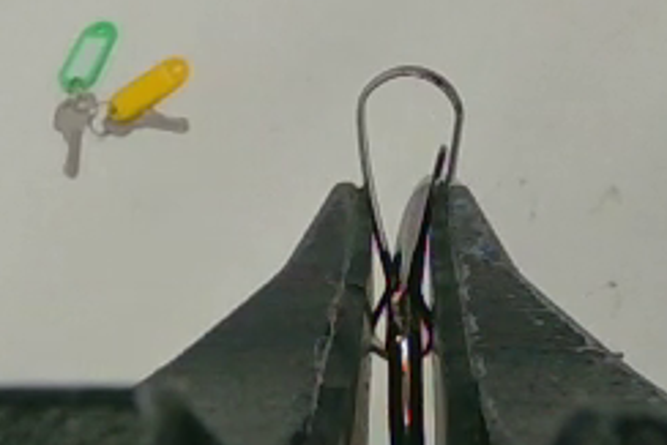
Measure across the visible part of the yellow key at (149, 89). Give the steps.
Actual size ≈ 5.0 cm
Edges: (108, 119), (186, 63)
Size in pixels = √((186 − 108)² + (119 − 63)²) = 96 px
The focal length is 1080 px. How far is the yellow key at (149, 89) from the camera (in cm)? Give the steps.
Distance = focal length × actual size / size in pixels = 1080 × 5.0 / 96 = 56.2 cm
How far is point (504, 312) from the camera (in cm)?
9.7
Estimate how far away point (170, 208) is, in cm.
52.0
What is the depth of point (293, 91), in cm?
53.9
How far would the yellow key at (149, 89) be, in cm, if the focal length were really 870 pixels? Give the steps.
Distance = focal length × actual size / size in pixels = 870 × 5.0 / 96 = 45.3 cm
